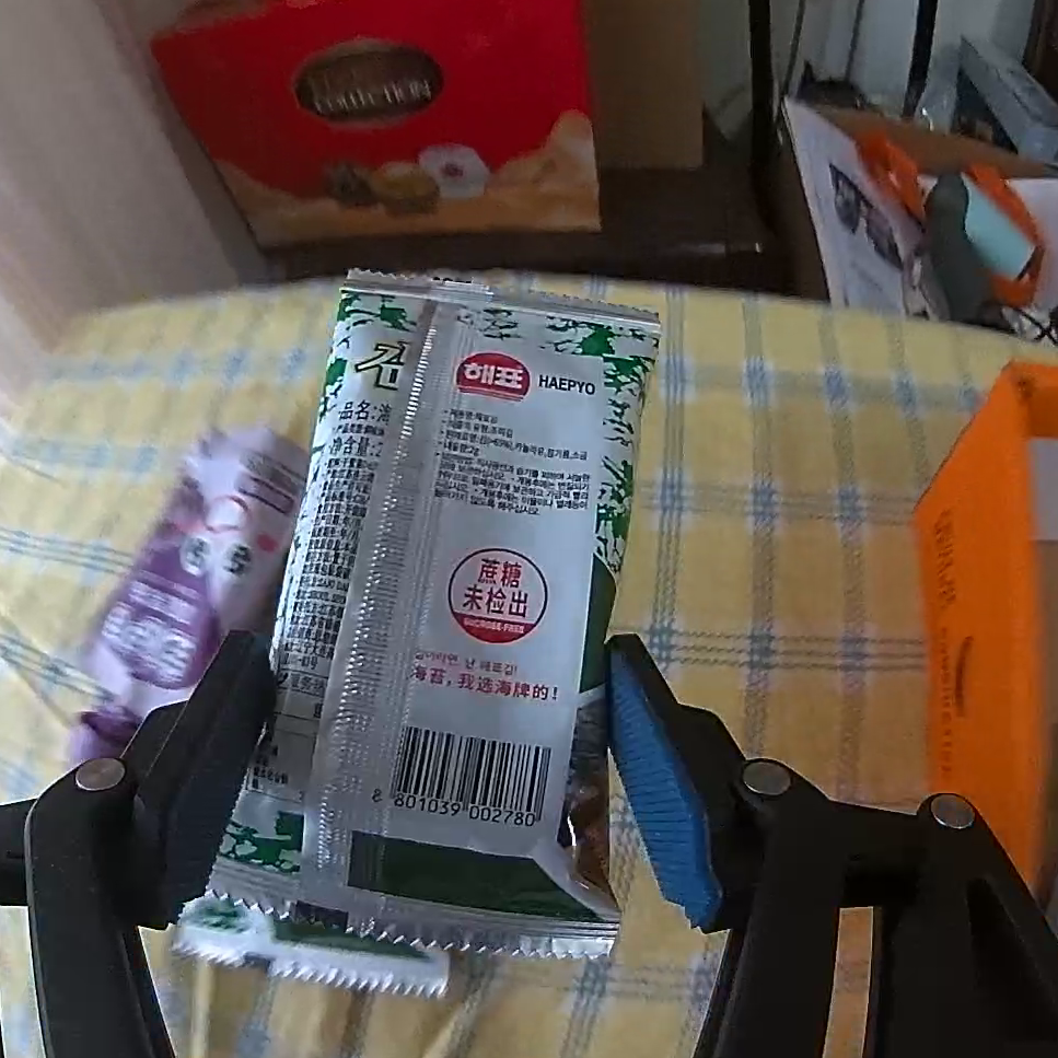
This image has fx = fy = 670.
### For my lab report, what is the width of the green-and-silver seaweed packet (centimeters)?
5.7 cm

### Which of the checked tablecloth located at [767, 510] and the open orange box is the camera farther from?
the checked tablecloth

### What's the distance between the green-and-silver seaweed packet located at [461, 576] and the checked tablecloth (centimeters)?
12.2 cm

